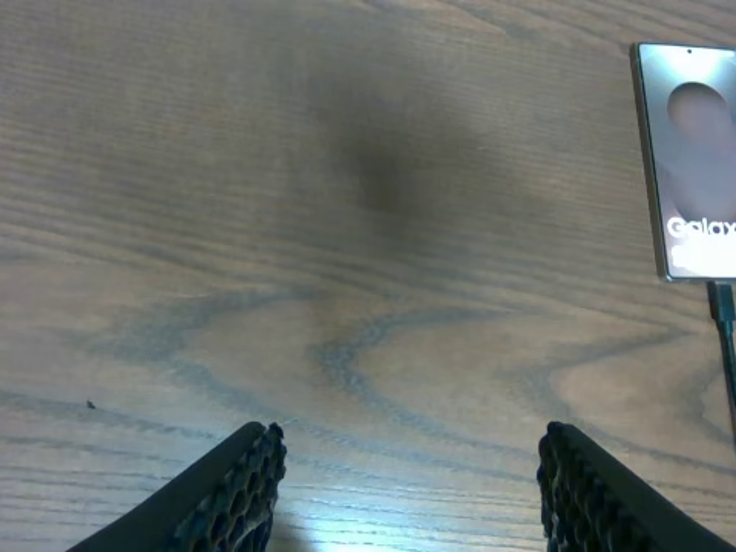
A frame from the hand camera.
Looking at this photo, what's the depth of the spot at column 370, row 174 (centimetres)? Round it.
~28 centimetres

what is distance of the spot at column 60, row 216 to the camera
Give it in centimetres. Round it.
~26 centimetres

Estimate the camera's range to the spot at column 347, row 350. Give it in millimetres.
~260 millimetres

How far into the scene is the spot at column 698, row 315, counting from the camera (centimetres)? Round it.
~28 centimetres

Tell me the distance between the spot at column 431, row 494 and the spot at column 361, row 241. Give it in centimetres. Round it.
~14 centimetres

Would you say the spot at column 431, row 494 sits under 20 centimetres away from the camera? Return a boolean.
false

